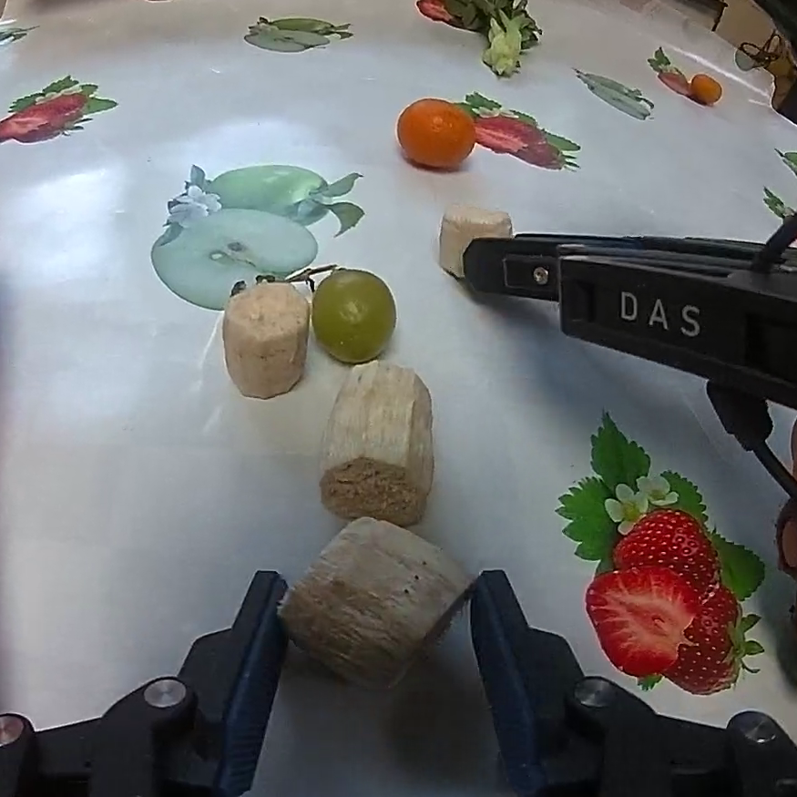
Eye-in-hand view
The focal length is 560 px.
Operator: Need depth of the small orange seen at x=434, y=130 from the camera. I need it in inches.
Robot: Approx. 8.8 in
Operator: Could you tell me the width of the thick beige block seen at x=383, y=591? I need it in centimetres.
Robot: Approx. 2.7 cm
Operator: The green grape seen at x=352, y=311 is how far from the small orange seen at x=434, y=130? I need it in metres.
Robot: Approx. 0.124 m
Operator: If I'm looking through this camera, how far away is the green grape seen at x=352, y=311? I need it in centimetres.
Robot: Approx. 15.9 cm
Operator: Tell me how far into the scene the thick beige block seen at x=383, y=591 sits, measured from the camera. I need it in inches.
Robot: Approx. 4.1 in
